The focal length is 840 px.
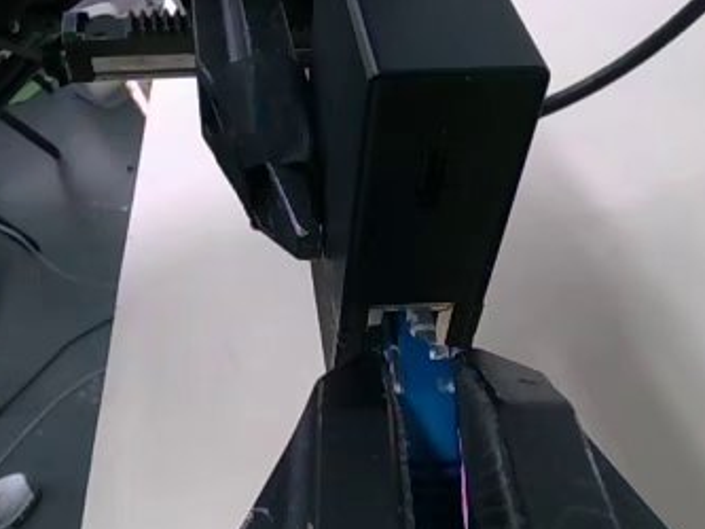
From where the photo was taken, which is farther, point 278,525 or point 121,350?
point 121,350

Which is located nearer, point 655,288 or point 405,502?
point 405,502

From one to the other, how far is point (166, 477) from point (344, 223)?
22.9 cm

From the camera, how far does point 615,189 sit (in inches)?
12.32

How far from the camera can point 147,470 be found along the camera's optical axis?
31.0 cm

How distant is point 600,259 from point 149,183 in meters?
0.271

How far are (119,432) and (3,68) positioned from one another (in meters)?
0.147

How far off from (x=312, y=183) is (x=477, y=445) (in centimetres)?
5.1

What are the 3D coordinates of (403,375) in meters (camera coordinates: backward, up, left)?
(-0.088, -0.012, -0.005)

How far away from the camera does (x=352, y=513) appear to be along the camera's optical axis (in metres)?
0.067

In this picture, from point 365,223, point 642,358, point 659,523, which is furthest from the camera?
point 642,358

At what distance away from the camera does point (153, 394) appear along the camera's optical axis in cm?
33.6

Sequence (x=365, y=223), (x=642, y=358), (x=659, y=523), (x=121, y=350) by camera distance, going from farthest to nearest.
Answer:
1. (x=121, y=350)
2. (x=642, y=358)
3. (x=365, y=223)
4. (x=659, y=523)

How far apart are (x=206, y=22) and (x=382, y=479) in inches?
3.56

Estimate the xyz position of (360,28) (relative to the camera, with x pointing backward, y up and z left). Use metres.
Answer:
(-0.089, 0.025, -0.001)

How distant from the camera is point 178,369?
0.343 metres

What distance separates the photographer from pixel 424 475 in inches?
3.28

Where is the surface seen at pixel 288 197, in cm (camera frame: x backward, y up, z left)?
(-11.4, 0.9, 0.9)

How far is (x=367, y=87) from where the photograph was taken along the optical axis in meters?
0.085

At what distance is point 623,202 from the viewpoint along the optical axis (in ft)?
1.006

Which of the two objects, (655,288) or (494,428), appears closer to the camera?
(494,428)

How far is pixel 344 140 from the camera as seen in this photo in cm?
9.8

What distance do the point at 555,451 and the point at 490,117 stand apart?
3.6 cm
